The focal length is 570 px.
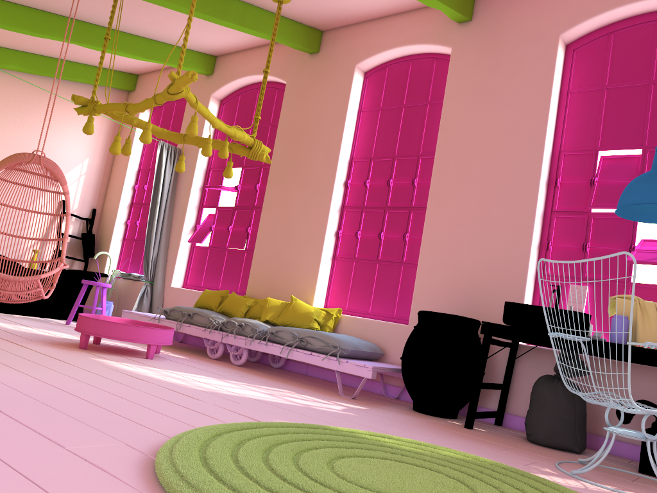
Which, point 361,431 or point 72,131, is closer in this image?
point 361,431

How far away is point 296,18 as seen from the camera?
6617mm

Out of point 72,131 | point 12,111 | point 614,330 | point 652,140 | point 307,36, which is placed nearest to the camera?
point 614,330

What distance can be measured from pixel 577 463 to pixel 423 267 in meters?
2.39

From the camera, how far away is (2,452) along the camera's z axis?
74.6 inches

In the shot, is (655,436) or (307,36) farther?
(307,36)

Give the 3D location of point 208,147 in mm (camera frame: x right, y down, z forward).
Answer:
(-1095, -961, 5206)

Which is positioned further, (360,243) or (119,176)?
(119,176)

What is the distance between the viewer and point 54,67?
8529mm

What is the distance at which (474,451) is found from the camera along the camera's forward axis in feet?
11.1

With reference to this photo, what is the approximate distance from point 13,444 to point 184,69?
6.94m

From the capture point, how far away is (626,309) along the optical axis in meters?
4.02

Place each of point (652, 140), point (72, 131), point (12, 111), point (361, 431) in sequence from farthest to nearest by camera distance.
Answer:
point (72, 131), point (12, 111), point (652, 140), point (361, 431)

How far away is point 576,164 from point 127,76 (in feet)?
24.3

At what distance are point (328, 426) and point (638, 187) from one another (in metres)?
2.55

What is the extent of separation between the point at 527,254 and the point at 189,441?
3.62 metres

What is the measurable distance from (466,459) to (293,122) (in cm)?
512

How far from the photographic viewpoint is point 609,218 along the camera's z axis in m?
4.81

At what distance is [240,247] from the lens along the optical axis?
24.6ft

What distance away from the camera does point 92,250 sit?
9.07 m

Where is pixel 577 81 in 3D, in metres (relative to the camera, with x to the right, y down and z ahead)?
(2.29, -1.58, 5.22)

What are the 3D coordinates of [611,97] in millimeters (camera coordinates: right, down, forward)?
(2492, -1370, 5006)

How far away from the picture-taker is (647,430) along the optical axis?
369cm
